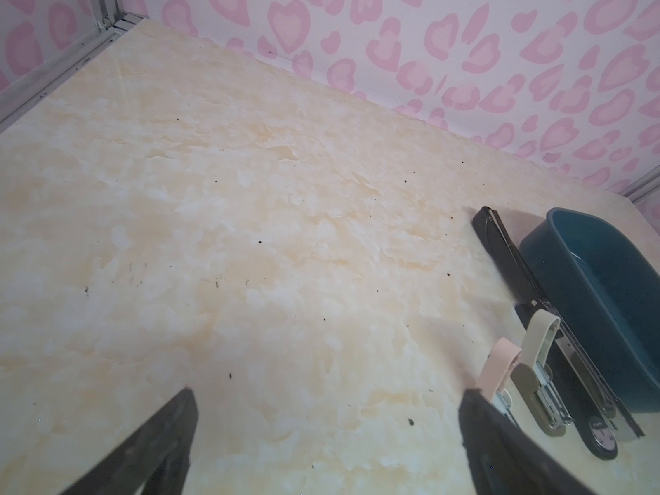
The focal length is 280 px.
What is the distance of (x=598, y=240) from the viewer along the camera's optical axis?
42.9cm

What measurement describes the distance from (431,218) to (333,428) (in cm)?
29.1

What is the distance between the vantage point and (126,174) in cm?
28.1

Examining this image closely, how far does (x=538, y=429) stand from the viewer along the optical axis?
278 millimetres

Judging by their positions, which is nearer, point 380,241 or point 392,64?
point 380,241

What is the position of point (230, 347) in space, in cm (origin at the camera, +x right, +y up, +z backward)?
(-8.1, -7.6, -22.5)

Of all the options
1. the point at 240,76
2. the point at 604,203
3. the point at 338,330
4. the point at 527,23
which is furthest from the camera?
the point at 604,203

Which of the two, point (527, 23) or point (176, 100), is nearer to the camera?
point (176, 100)

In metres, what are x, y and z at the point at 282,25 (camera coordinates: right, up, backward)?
(-0.084, 0.366, -0.485)

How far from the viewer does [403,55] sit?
1.689ft

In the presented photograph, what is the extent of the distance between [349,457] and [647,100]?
0.829 m

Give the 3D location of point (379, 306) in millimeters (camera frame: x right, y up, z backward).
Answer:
(51, -58, -293)

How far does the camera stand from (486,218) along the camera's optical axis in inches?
15.93

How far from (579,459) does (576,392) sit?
58 millimetres

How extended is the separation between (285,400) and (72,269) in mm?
196

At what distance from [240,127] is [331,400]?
334 mm

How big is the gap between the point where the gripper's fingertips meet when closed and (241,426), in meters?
0.141

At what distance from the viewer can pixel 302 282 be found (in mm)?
279

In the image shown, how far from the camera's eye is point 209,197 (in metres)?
0.298

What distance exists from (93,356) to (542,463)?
25.3cm

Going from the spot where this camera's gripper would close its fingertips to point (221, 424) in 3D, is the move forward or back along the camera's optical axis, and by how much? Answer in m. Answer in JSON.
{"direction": "forward", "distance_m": 0.102}

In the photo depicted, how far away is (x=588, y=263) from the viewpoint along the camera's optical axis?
45.0cm

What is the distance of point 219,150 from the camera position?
34.2 cm

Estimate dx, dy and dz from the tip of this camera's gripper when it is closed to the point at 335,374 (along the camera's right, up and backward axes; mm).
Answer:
(7, -52, -147)

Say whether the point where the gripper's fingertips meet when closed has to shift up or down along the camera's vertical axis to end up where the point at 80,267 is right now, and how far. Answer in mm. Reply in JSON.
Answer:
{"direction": "up", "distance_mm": 35}

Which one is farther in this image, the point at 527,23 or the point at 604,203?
the point at 604,203

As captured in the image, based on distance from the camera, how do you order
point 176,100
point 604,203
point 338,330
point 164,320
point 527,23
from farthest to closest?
point 604,203 → point 527,23 → point 176,100 → point 338,330 → point 164,320
